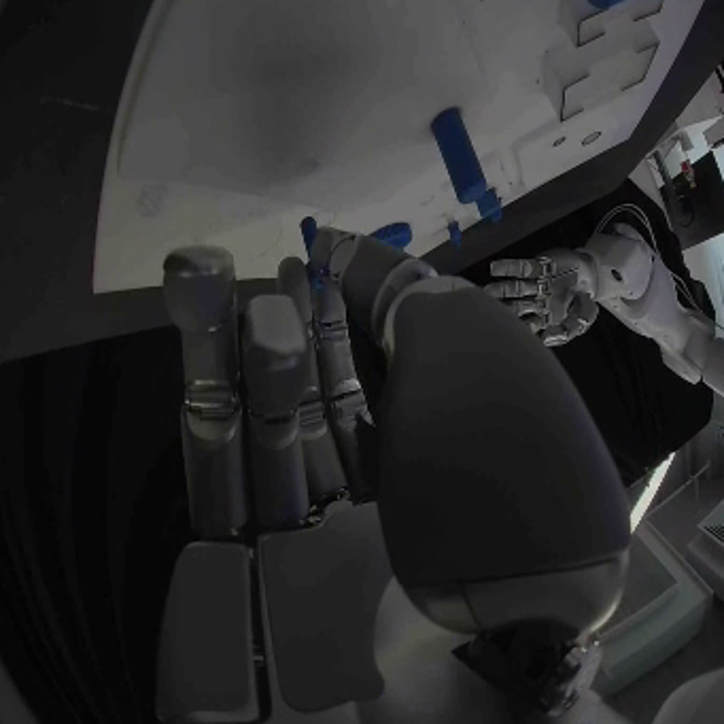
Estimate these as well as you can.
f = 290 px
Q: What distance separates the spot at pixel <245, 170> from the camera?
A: 10.0 centimeters
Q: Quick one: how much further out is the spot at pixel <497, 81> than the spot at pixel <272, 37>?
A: 5.3 centimeters
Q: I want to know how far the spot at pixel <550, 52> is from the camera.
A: 9.0 centimeters
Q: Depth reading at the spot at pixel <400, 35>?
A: 6.7 centimeters
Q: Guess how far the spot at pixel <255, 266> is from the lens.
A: 21.5 centimeters
